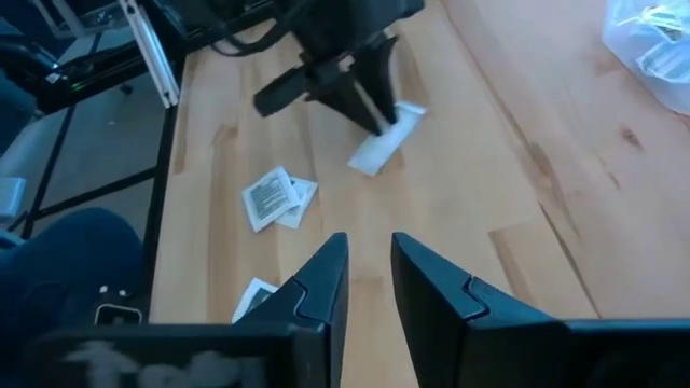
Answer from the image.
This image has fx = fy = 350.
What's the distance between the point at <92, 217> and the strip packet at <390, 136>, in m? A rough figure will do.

About 0.50 m apart.

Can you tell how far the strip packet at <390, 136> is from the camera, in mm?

346 mm from the camera.

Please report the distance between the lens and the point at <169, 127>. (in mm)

About 471 mm from the camera.

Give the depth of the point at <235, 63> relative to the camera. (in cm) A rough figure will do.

The camera is 50 cm from the point at <235, 63>.

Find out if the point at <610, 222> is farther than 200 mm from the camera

yes

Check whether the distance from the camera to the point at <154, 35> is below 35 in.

yes

